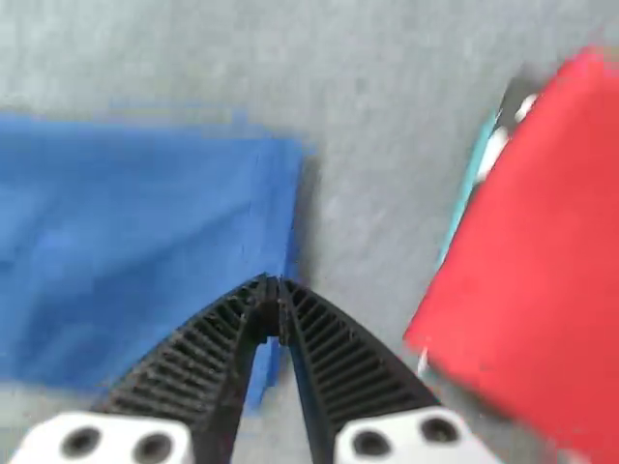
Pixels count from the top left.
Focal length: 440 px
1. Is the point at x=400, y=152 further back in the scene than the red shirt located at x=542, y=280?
yes
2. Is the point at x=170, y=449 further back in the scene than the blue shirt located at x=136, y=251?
no
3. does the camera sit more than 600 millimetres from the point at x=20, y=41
no
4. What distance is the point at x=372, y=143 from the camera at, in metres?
about 0.230 metres
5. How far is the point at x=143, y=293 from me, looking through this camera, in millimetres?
about 248 millimetres
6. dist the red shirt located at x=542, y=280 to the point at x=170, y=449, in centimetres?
about 15.1 centimetres
